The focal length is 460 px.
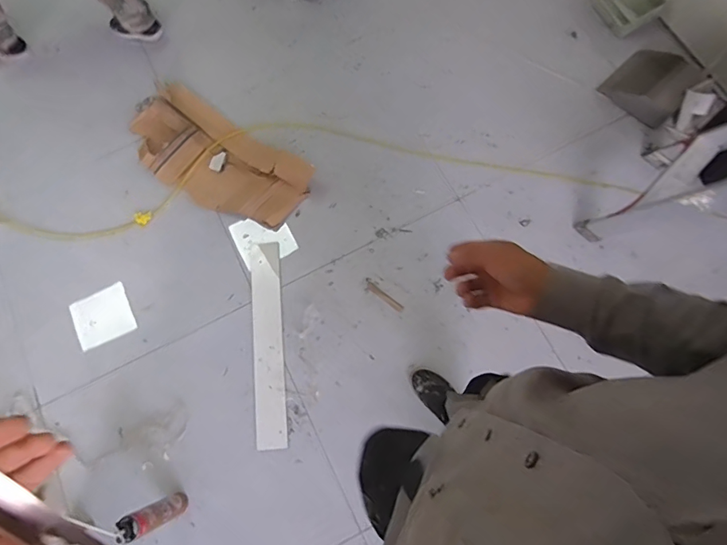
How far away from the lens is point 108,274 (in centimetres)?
162.2

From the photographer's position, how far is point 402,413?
143.6 cm

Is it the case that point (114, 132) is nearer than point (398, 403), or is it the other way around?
point (398, 403)

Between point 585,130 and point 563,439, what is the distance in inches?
64.64

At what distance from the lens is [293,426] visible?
1431 mm

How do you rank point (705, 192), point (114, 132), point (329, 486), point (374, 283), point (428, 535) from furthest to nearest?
point (114, 132)
point (374, 283)
point (329, 486)
point (705, 192)
point (428, 535)

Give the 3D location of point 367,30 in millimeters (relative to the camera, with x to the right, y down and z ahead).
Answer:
(14, -970, 1829)

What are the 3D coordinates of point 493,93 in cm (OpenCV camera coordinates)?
(48.0, -66.3, 170.9)

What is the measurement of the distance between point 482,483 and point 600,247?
1.451 m

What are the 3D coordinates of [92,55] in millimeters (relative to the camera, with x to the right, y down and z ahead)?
(-1089, -871, 1812)

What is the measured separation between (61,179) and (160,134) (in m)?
0.403

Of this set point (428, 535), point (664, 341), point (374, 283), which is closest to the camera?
point (428, 535)

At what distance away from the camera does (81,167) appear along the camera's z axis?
5.557 ft

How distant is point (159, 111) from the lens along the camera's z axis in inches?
68.03

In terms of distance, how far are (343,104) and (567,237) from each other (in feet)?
3.222

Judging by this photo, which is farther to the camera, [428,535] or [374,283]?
[374,283]

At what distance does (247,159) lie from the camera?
1.655m

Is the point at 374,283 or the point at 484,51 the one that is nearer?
the point at 374,283

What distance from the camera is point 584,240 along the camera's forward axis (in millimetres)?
1549

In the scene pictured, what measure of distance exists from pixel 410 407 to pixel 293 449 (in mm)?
383

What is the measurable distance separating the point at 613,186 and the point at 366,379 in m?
1.063

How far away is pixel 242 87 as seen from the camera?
191.4 centimetres

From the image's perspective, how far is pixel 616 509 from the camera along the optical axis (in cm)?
20.6
